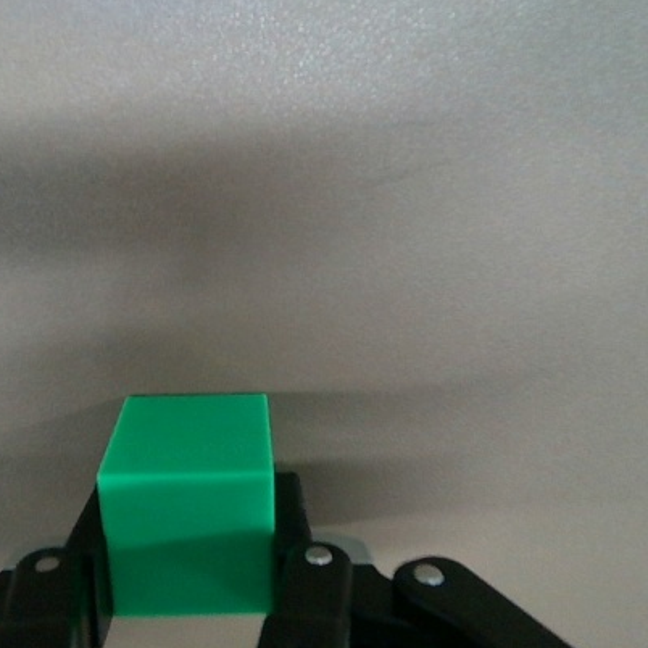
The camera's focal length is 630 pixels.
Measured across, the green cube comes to 3 centimetres.
